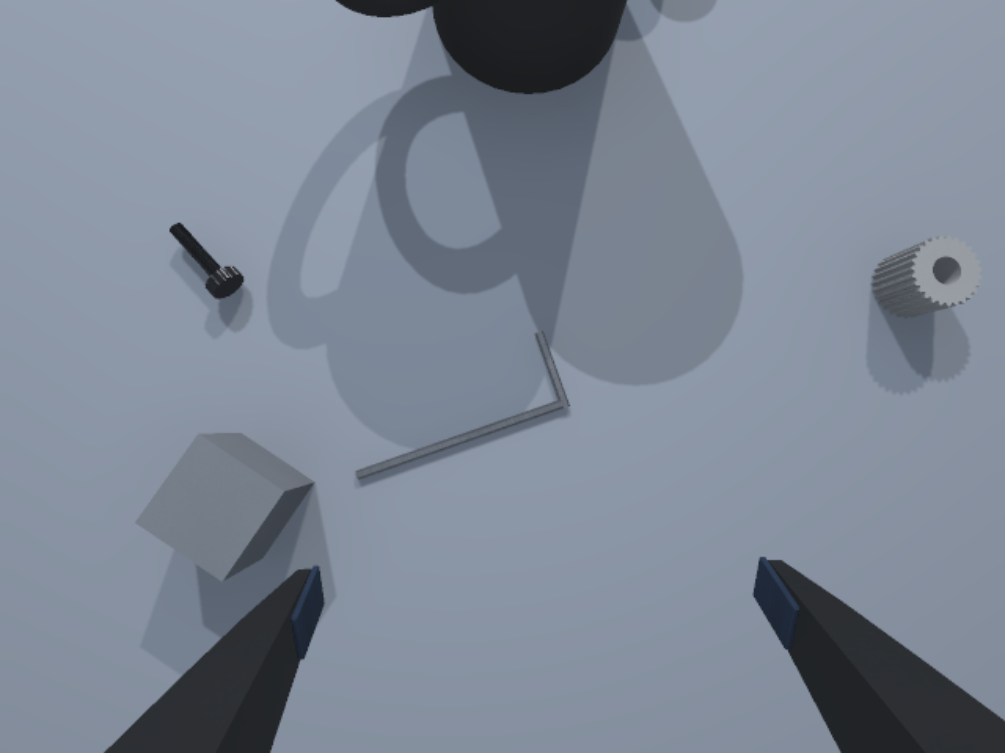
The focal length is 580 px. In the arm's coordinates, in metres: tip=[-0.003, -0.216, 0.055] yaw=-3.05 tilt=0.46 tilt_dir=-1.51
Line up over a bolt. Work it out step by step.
Bolt: pixel (219, 278)
Where the gripper would land: (523, 533)
Error right in the image: about -0.100 m
Error up in the image: about 0.086 m
Image right, in the arm's axes = (cos(yaw), sin(yaw)) = (cos(-3.05), sin(-3.05)) = (-0.996, -0.091)
Image up, in the arm's axes = (-sin(yaw), cos(yaw)) = (0.091, -0.996)
Move = error right * image right + error up * image up = -0.100 * (-0.996, -0.091) + 0.086 * (0.091, -0.996) = (0.107, -0.077) m
Goal = tip + move = (-0.003, -0.216) + (0.107, -0.077) = (0.104, -0.293) m
Length of the move = sqrt(0.107^2 + (-0.077)^2) = 0.132 m
Lined up before moving (within 0.02 m)? 0.132 >= 0.02, so no
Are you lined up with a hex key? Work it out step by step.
Hex key: pixel (484, 429)
Where the gripper would land: (523, 533)
Error right in the image: about -0.013 m
Error up in the image: about 0.035 m
Image right, in the arm's axes = (cos(yaw), sin(yaw)) = (cos(-3.05), sin(-3.05)) = (-0.996, -0.091)
Image up, in the arm's axes = (-sin(yaw), cos(yaw)) = (0.091, -0.996)
Move = error right * image right + error up * image up = -0.013 * (-0.996, -0.091) + 0.035 * (0.091, -0.996) = (0.016, -0.034) m
Goal = tip + move = (-0.003, -0.216) + (0.016, -0.034) = (0.013, -0.250) m
Length of the move = sqrt(0.016^2 + (-0.034)^2) = 0.038 m
Lined up (within 0.02 m)? 0.038 >= 0.02, so no
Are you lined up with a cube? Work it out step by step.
Cube: pixel (225, 502)
Where the gripper would land: (523, 533)
Error right in the image: about -0.088 m
Error up in the image: about 0.016 m
Image right, in the arm's axes = (cos(yaw), sin(yaw)) = (cos(-3.05), sin(-3.05)) = (-0.996, -0.091)
Image up, in the arm's axes = (-sin(yaw), cos(yaw)) = (0.091, -0.996)
Move = error right * image right + error up * image up = -0.088 * (-0.996, -0.091) + 0.016 * (0.091, -0.996) = (0.089, -0.008) m
Goal = tip + move = (-0.003, -0.216) + (0.089, -0.008) = (0.086, -0.224) m
Length of the move = sqrt(0.089^2 + (-0.008)^2) = 0.089 m
Lined up (within 0.02 m)? 0.089 >= 0.02, so no
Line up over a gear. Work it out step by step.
Gear: pixel (916, 283)
Where the gripper would land: (523, 533)
Error right in the image: about 0.129 m
Error up in the image: about 0.081 m
Image right, in the arm's axes = (cos(yaw), sin(yaw)) = (cos(-3.05), sin(-3.05)) = (-0.996, -0.091)
Image up, in the arm's axes = (-sin(yaw), cos(yaw)) = (0.091, -0.996)
Move = error right * image right + error up * image up = 0.129 * (-0.996, -0.091) + 0.081 * (0.091, -0.996) = (-0.121, -0.092) m
Goal = tip + move = (-0.003, -0.216) + (-0.121, -0.092) = (-0.124, -0.308) m
Length of the move = sqrt((-0.121)^2 + (-0.092)^2) = 0.152 m
Lined up before moving (within 0.02 m)? 0.152 >= 0.02, so no
